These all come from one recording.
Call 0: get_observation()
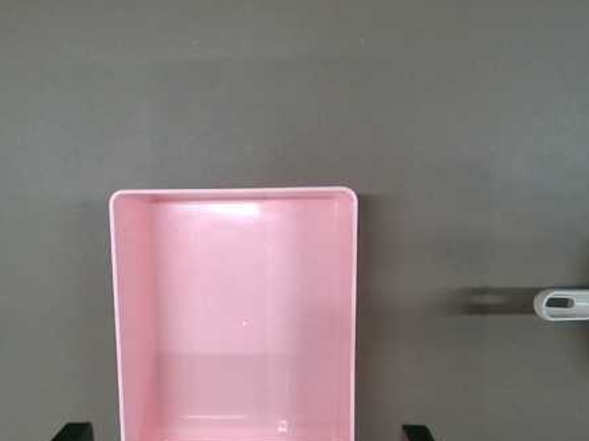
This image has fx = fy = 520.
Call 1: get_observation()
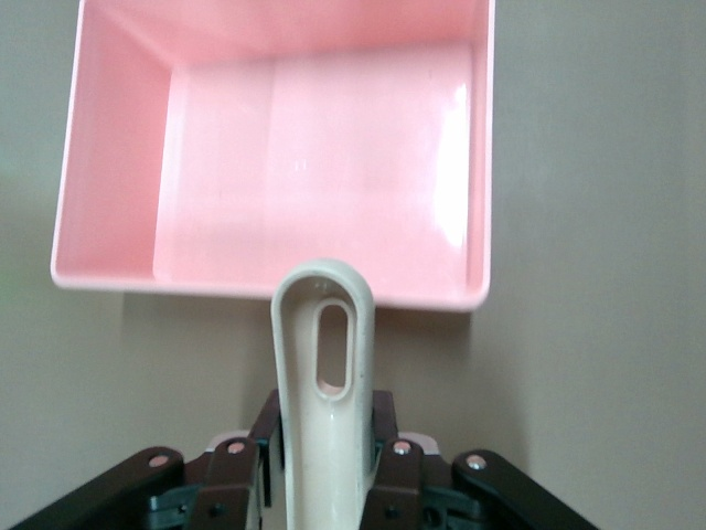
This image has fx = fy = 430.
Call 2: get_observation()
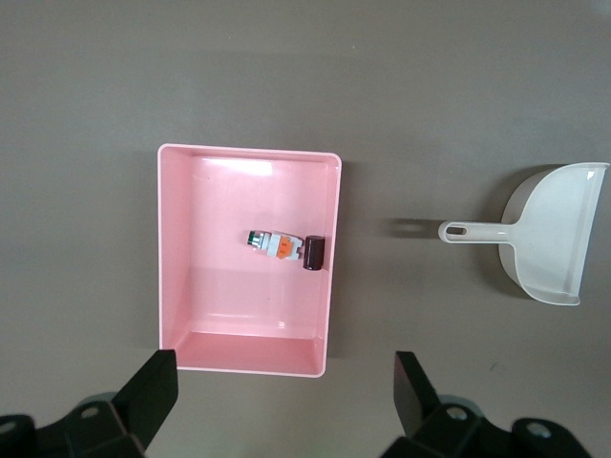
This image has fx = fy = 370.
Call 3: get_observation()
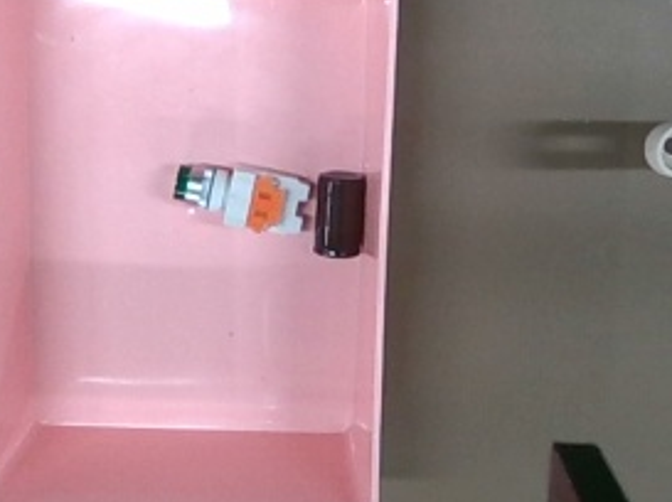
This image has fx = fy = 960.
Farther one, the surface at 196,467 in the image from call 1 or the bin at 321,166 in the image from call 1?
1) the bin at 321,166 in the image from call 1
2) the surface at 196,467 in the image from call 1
1)
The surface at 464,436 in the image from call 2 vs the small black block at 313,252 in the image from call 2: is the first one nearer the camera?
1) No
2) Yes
2)
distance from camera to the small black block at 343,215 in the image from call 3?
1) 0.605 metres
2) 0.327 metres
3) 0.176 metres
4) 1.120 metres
1)
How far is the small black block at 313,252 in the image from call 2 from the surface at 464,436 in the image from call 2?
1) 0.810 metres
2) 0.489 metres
2)
